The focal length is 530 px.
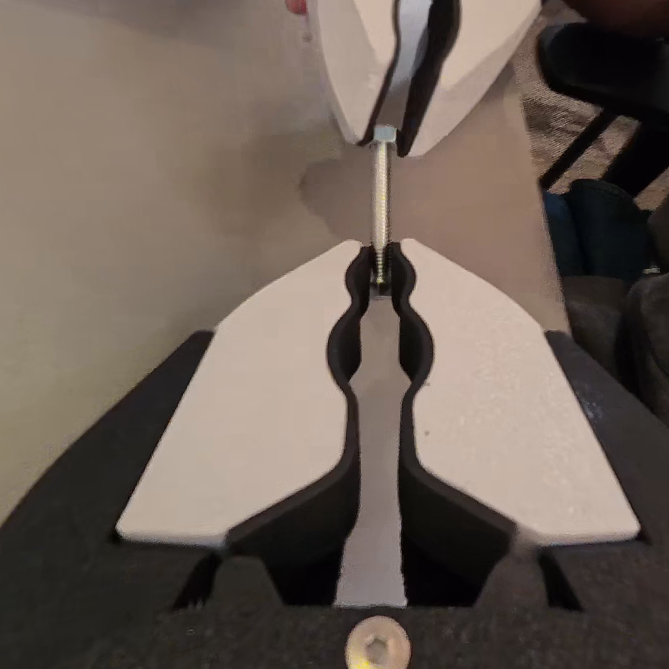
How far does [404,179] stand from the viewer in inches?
9.63

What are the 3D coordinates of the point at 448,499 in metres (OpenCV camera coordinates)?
(0.015, 0.020, 0.068)

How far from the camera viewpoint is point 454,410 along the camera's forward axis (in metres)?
0.08

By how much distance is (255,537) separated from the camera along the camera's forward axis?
6.7 cm

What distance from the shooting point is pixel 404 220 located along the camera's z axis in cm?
23.4

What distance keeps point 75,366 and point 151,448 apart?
0.12m

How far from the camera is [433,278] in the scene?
0.353 feet

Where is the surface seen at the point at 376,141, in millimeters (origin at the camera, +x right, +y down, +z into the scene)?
(12, -52, 134)

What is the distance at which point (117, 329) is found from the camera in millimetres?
187

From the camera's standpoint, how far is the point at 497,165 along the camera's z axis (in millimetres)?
264

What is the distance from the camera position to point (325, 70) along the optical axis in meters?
0.13

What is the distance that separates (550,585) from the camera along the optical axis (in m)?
0.06

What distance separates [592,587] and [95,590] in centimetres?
5.4

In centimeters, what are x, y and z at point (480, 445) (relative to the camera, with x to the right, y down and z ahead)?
(2.1, 1.5, 7.4)
